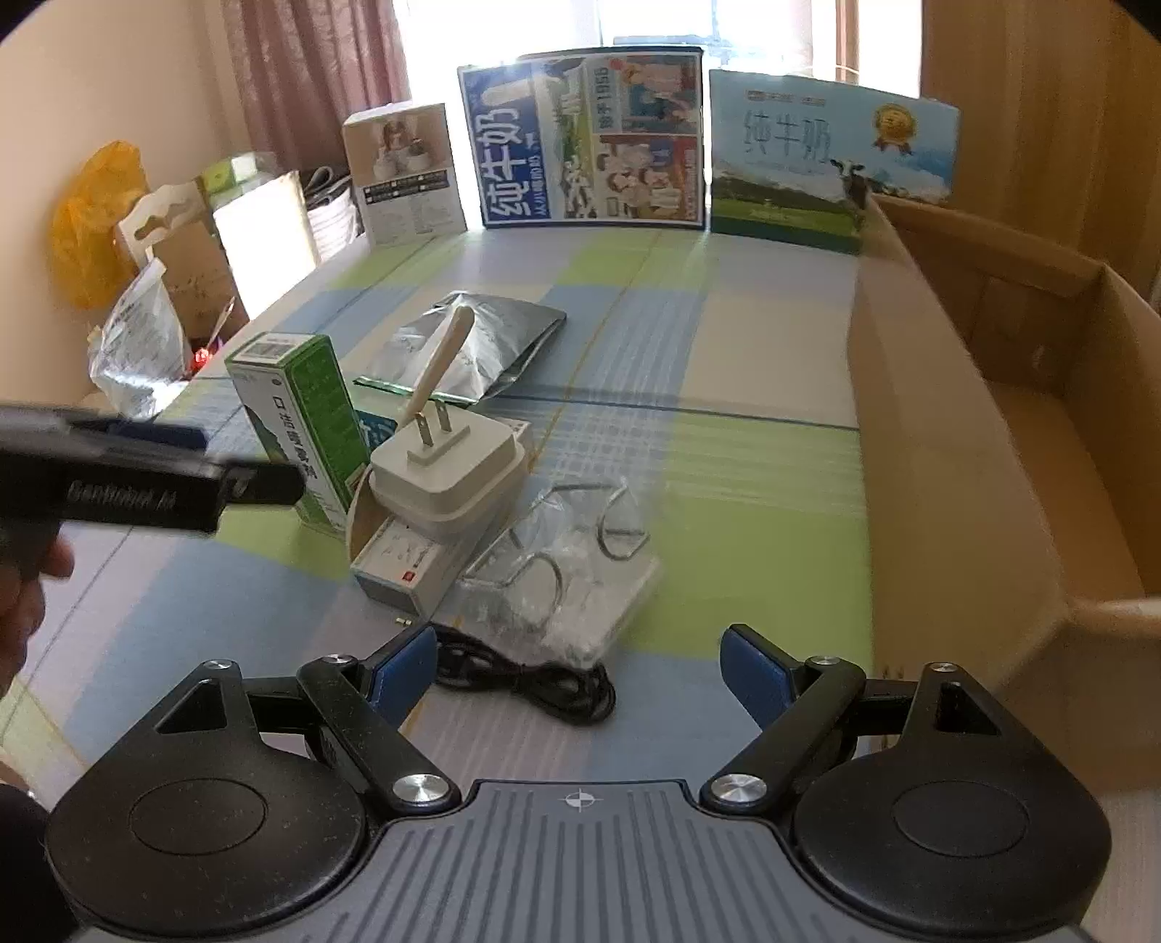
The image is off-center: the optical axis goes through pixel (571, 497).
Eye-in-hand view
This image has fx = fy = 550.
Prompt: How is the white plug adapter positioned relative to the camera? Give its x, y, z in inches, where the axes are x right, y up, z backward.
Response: (-2.2, 0.6, -9.2)

